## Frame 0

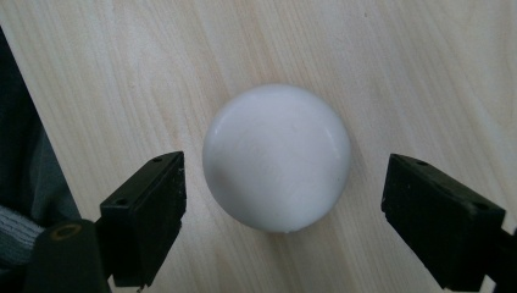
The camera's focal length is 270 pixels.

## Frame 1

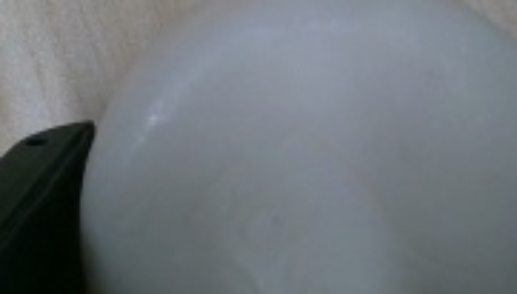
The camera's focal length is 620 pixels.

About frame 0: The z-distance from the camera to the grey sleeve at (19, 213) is 9.4 inches.
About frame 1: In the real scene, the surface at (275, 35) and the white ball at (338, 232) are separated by 0.8 inches, point to point.
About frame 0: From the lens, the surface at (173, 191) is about 3.4 inches away.
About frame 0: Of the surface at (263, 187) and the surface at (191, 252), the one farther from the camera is the surface at (191, 252).
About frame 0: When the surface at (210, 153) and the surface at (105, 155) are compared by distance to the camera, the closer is the surface at (210, 153).
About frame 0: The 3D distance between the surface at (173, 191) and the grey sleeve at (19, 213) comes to 9.7 inches.
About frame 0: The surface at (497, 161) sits 5.6 inches from the camera.
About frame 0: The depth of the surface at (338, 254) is 5.9 inches.
